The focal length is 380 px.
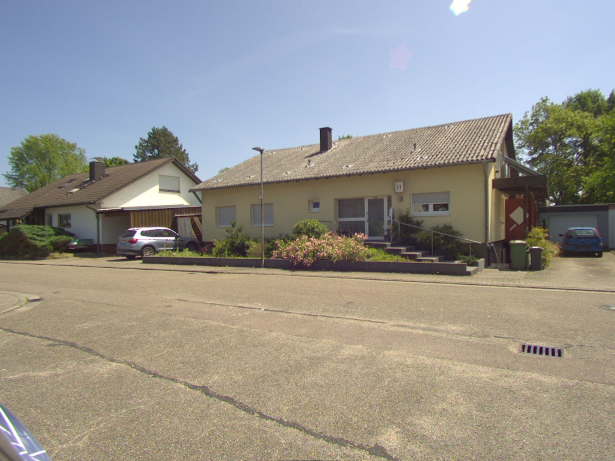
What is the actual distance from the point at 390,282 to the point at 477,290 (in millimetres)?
2552

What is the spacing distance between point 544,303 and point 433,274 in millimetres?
4612

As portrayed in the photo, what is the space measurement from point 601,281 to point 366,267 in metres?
7.38

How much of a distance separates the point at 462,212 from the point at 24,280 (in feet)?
55.3

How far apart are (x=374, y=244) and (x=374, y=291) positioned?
304 inches

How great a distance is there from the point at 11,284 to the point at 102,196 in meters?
13.3

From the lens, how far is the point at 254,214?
21702 mm

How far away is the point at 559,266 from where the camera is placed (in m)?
16.3

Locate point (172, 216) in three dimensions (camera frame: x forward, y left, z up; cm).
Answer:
(2570, 904, 91)

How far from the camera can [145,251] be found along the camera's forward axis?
2051cm

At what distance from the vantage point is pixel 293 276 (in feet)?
46.8

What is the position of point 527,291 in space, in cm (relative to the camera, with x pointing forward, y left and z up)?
(1026, -591, -159)

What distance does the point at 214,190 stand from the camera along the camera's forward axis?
22.1m

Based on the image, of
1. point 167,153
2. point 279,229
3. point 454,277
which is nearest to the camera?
point 454,277

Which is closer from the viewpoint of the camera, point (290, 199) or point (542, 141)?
point (290, 199)

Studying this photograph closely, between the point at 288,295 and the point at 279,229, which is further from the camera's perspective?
the point at 279,229

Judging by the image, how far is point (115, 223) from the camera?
2581 centimetres

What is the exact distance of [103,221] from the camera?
25.2m

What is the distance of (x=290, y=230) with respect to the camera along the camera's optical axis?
2017 centimetres

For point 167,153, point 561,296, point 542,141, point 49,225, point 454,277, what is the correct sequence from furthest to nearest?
point 167,153, point 542,141, point 49,225, point 454,277, point 561,296

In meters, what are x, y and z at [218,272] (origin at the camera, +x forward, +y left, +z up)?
(15.78, 3.62, -1.70)

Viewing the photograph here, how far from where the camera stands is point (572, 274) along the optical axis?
14.0m
